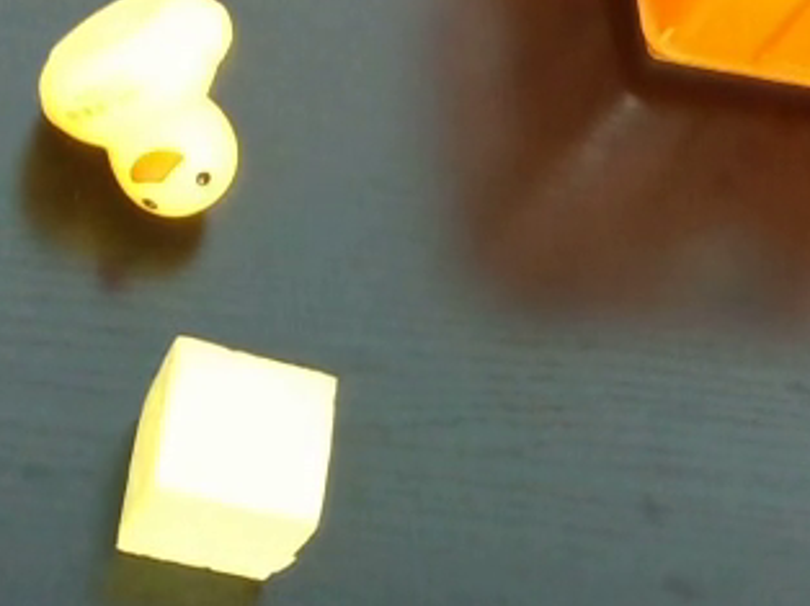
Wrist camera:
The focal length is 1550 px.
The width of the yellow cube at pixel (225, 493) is 4.2 cm.
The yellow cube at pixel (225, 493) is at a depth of 31.8 cm.
